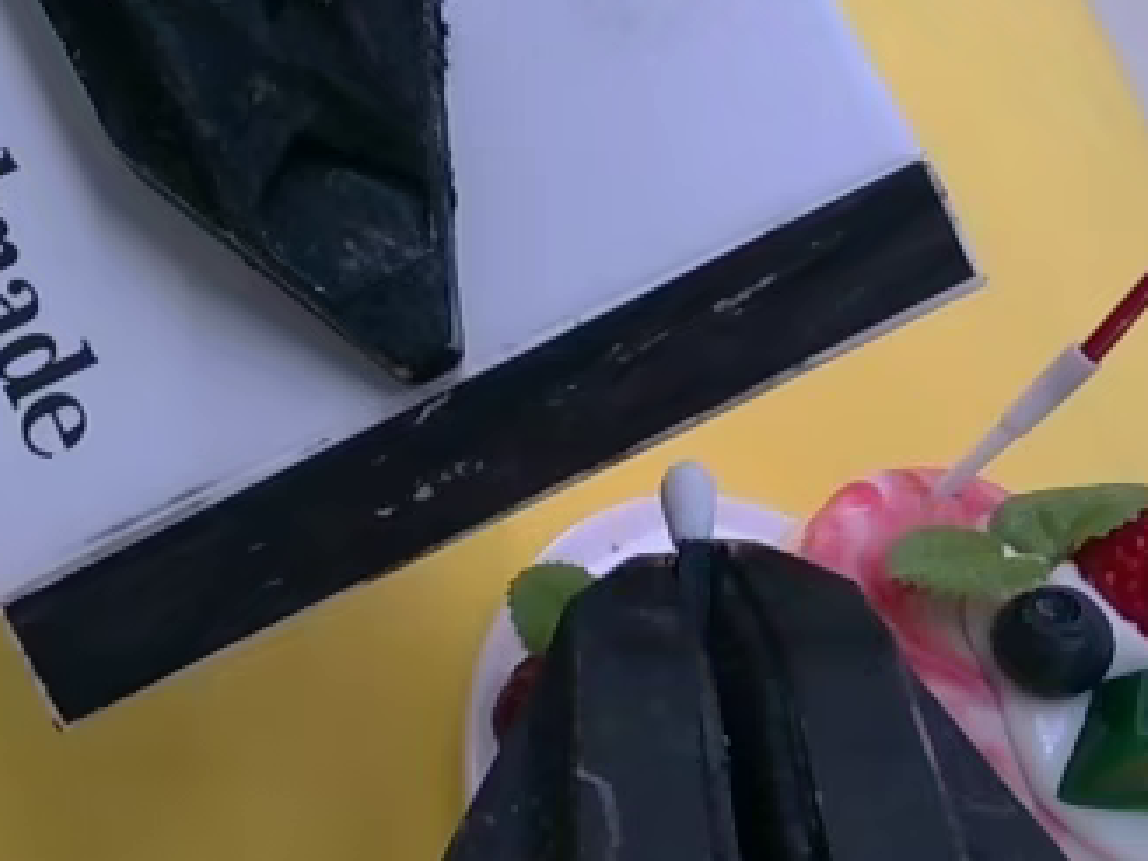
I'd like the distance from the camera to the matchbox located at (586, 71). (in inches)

Approximately 4.5 inches

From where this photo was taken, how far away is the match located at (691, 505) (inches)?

Approximately 4.3 inches

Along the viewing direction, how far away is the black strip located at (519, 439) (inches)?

Approximately 4.3 inches

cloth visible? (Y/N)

N

